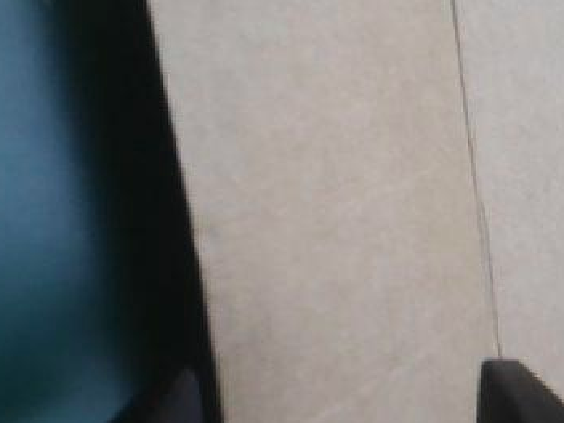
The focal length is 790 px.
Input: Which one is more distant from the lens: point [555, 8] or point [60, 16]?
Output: point [555, 8]
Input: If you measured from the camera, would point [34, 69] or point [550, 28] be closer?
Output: point [34, 69]
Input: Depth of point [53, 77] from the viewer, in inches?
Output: 5
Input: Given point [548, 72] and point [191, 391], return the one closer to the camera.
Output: point [191, 391]
